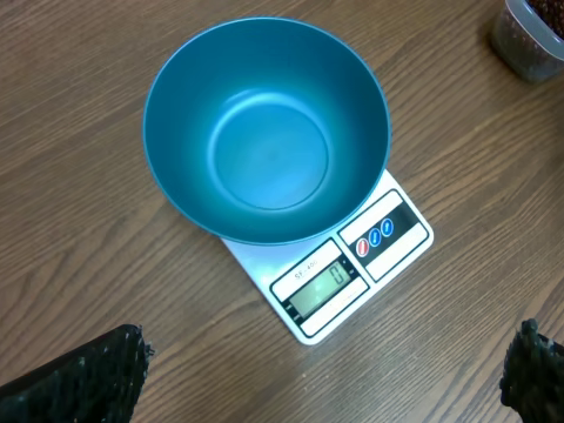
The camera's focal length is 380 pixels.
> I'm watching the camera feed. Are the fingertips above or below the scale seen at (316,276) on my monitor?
In the picture, the fingertips are below the scale seen at (316,276).
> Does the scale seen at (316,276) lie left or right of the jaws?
For the scale seen at (316,276), it's left.
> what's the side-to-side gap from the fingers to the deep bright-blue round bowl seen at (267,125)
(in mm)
About 56 millimeters left, I think.
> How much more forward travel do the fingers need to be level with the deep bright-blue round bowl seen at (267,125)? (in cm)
Looks like 26 centimeters.
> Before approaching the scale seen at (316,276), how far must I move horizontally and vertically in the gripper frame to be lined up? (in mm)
Move 13 millimeters left and 117 millimeters down.
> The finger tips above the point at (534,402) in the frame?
Yes.
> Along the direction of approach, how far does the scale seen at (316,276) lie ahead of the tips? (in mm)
About 193 millimeters.
